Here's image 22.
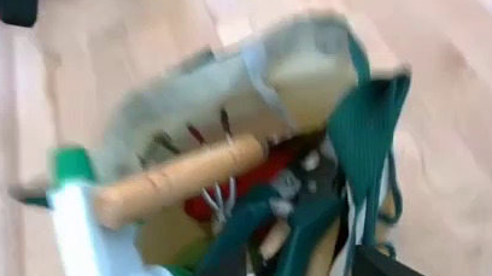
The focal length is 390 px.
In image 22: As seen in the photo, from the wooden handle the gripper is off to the right.
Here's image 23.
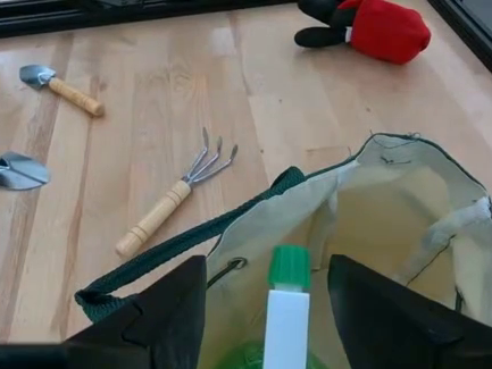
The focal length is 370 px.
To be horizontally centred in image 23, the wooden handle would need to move right.
